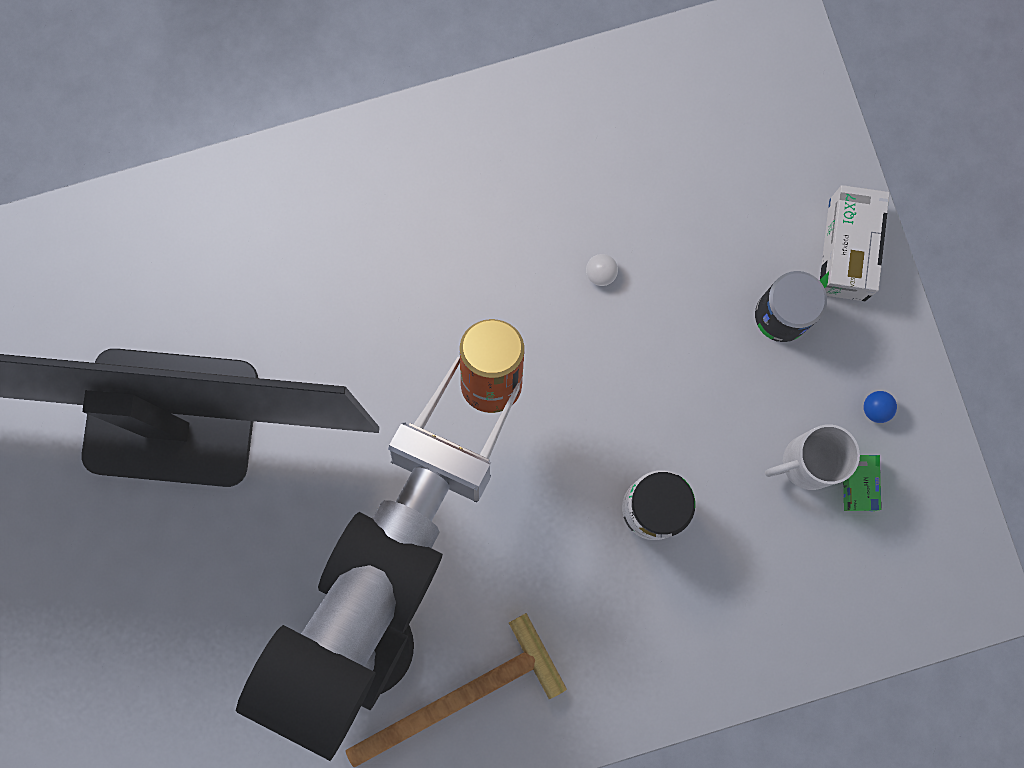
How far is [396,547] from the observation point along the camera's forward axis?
1.464 m

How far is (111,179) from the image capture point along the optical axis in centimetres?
186.6

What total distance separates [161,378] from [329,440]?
451 mm

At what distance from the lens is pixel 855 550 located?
1.792m

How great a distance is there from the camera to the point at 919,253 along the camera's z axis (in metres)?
2.653

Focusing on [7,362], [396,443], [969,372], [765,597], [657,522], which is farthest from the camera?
[969,372]

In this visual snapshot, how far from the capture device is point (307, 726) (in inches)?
51.37

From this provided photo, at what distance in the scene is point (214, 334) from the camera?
183.5 cm

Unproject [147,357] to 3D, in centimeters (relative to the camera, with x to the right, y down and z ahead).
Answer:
(-48.7, -3.5, 182.0)

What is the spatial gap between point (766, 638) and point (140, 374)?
0.881 metres

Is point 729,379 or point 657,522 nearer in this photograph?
point 657,522

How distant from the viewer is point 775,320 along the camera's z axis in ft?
5.713

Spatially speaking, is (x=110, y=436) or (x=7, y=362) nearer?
(x=7, y=362)

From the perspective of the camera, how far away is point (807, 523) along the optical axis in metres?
1.797

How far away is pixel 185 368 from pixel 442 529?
0.405 m

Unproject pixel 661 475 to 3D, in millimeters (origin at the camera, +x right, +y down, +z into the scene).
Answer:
(185, 113, 1684)

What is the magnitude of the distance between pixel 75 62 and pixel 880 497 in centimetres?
182.2
